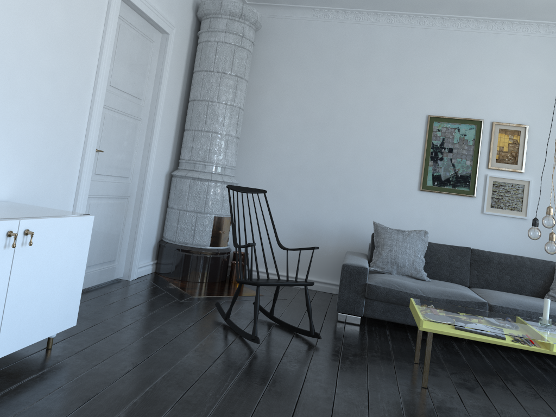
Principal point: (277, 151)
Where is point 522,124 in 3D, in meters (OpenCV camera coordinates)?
(2.53, -0.28, 4.95)

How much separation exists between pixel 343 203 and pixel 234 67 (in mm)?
1875

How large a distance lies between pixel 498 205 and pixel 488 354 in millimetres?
1767

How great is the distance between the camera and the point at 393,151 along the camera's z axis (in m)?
5.17

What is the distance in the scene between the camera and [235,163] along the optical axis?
5138mm

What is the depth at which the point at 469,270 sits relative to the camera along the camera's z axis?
4538mm

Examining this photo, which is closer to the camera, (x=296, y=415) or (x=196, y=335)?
(x=296, y=415)

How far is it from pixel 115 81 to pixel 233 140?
4.90ft

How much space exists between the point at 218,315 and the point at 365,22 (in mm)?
3491

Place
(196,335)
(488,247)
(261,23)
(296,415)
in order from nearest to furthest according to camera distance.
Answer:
(296,415) → (196,335) → (488,247) → (261,23)

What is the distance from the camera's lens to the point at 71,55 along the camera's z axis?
10.6ft

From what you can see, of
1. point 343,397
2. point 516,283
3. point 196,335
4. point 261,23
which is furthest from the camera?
point 261,23

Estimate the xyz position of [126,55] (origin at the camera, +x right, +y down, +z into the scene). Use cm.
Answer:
(-127, -81, 401)

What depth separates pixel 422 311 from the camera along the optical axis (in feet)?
31.8

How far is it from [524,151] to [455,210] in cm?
92

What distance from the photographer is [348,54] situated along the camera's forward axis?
17.6 feet

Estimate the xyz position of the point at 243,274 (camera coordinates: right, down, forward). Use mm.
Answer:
(-359, 1279, 4974)

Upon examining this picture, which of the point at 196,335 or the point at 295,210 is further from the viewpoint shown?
the point at 295,210

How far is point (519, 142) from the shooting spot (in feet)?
16.2

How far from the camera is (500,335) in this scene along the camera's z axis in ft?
9.04

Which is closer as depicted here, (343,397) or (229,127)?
(343,397)

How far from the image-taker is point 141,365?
8.35 feet

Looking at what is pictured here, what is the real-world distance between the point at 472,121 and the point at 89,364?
13.8 ft
